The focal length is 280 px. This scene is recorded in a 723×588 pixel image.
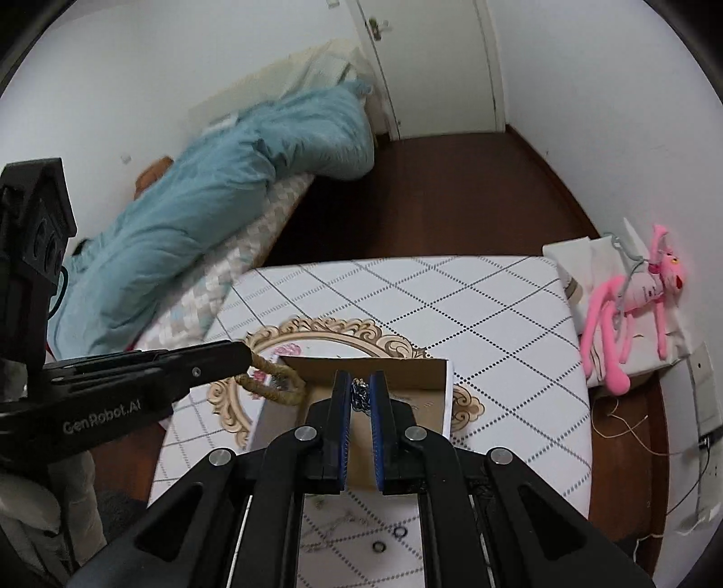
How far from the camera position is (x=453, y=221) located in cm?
112.5

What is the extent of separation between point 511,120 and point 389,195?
4.063 ft

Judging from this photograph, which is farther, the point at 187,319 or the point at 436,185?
the point at 436,185

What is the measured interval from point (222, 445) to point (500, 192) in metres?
1.449

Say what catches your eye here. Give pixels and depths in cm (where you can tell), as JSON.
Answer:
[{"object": "silver chain", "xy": [360, 396]}, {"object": "teal duvet", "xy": [217, 199], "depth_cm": 50.7}, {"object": "pink plush toy", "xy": [641, 292]}]

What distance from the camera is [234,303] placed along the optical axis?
47.4 cm

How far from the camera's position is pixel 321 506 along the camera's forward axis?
9.31 inches

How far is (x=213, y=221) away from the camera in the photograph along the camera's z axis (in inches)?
20.19

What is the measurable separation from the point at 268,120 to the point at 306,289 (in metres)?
1.036

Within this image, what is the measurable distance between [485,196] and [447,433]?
4.256 feet

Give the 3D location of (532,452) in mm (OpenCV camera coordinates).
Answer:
(173, 144, 211)

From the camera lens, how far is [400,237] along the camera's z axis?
1151 millimetres

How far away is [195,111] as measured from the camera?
1672mm

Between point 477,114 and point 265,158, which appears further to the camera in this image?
point 477,114

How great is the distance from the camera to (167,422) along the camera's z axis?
1.291 feet

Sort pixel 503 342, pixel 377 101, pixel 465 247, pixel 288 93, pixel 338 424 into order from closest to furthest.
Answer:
pixel 338 424
pixel 503 342
pixel 465 247
pixel 288 93
pixel 377 101

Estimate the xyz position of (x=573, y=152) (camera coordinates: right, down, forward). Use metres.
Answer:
(0.927, -0.674, 0.799)

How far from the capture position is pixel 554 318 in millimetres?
289
